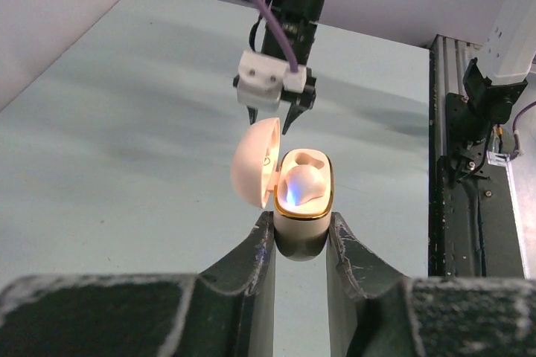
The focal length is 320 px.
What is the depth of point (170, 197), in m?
0.465
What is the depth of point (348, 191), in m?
0.507
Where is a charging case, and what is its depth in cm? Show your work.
Position in the image: (257, 170)
Opposite edges: (248, 129), (326, 235)
Size in the image = √((326 - 248)² + (235 - 129)²) = 132 px
Physical size ≈ 5.0 cm
Depth = focal length · physical size / size in the image = 320 · 5.0 / 132 = 12.1 cm
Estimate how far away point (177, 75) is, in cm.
60.0
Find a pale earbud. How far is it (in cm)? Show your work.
Position in the image: (305, 182)
Opposite edges: (286, 190), (322, 175)
Size in the image = √((322 - 286)² + (190 - 175)²) = 39 px
Physical size ≈ 1.5 cm
Depth = focal length · physical size / size in the image = 320 · 1.5 / 39 = 12.3 cm
